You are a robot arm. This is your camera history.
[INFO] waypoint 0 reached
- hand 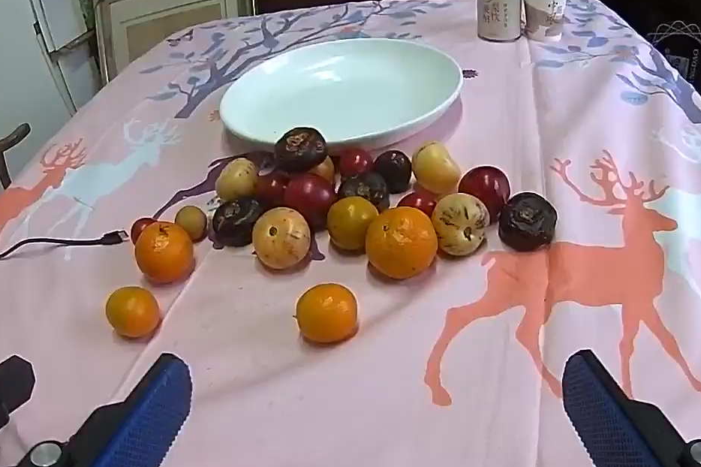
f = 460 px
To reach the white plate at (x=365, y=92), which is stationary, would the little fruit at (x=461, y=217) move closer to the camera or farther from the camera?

farther

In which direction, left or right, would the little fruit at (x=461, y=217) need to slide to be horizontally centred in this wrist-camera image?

left

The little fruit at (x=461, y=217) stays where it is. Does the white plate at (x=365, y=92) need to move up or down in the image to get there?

down

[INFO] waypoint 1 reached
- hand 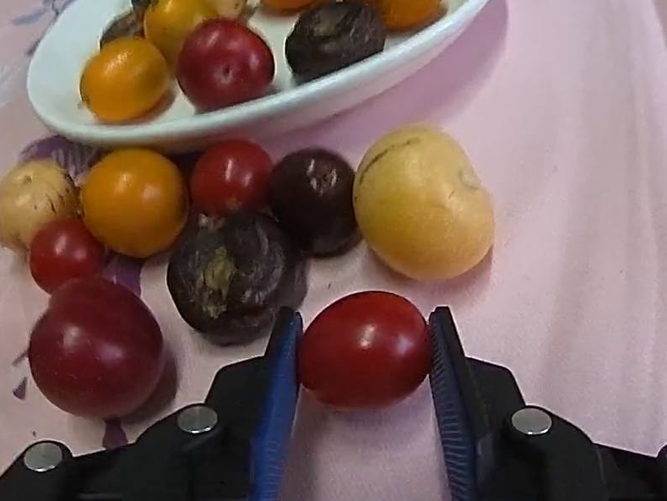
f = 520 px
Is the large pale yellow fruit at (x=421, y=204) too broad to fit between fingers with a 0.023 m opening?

Yes.

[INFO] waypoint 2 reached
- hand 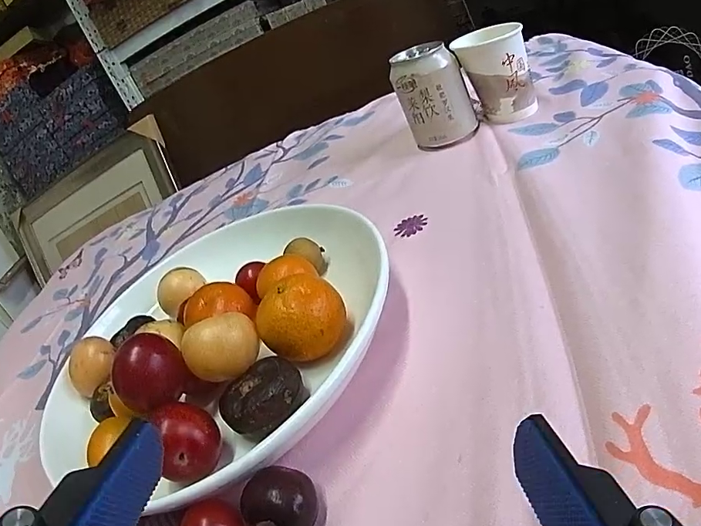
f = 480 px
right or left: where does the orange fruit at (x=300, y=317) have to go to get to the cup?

right

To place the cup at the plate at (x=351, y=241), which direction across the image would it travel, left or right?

left

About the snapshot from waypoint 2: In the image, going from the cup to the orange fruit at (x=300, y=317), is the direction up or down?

down

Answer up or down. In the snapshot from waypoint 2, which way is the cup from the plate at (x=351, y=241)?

up

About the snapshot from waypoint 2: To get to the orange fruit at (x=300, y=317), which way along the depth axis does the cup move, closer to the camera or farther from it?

closer

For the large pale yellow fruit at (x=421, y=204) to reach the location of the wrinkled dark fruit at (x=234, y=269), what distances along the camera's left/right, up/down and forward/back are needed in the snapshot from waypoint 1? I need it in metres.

left: 0.051 / down: 0.019 / forward: 0.013

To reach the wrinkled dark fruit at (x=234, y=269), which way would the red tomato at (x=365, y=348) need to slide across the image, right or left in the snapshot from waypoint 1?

left

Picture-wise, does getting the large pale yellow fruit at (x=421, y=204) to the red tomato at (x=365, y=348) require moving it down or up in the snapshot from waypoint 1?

down

